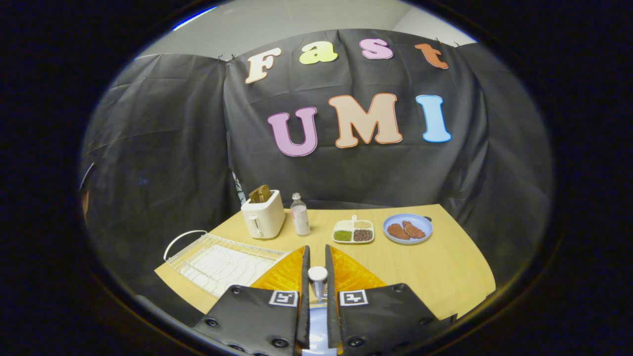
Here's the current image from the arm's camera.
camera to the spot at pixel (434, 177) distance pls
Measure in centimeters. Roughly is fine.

70

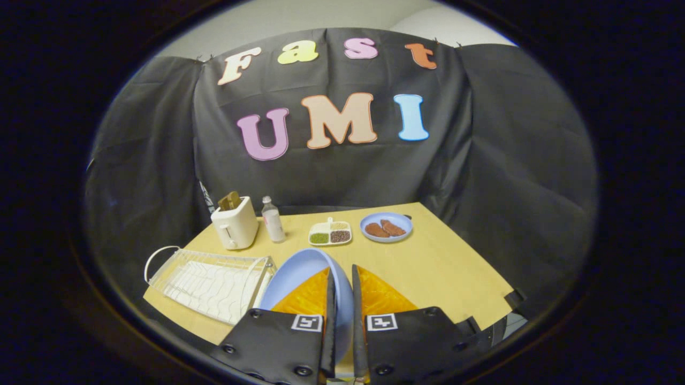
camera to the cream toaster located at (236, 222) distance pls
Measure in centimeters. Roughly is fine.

52

